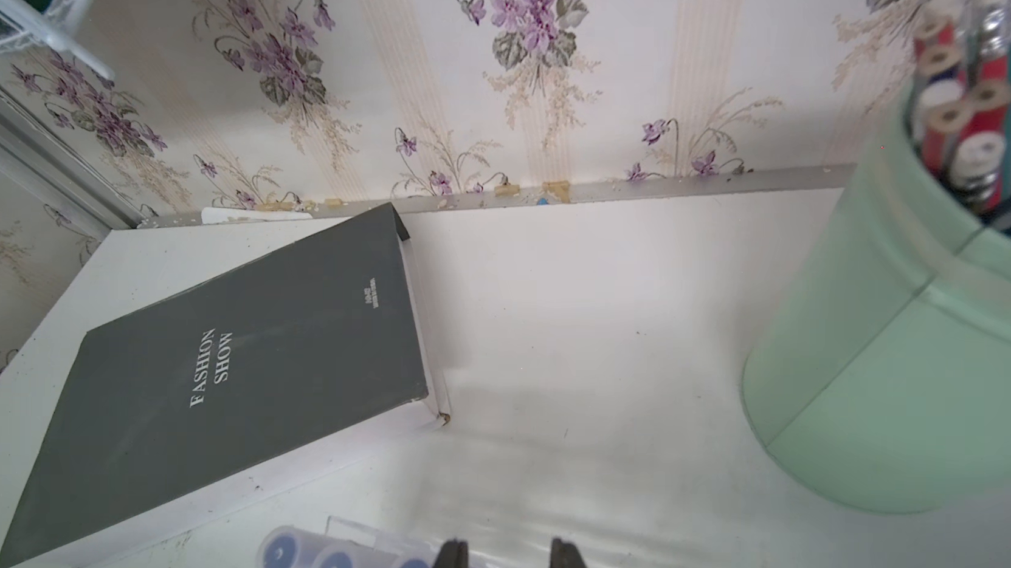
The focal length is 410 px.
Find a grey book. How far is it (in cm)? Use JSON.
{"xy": [228, 392], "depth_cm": 26.4}
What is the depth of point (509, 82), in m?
0.322
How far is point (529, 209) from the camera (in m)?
0.349
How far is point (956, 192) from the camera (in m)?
0.096
